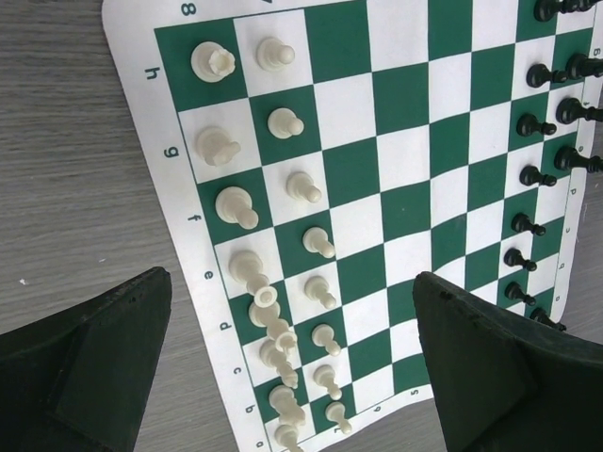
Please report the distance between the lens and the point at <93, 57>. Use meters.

0.17 meters

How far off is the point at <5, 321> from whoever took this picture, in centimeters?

20 centimeters

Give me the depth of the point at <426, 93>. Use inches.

10 inches

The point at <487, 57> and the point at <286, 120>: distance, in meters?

0.15 meters

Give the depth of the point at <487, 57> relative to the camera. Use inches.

10 inches

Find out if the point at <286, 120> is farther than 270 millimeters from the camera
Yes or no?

No

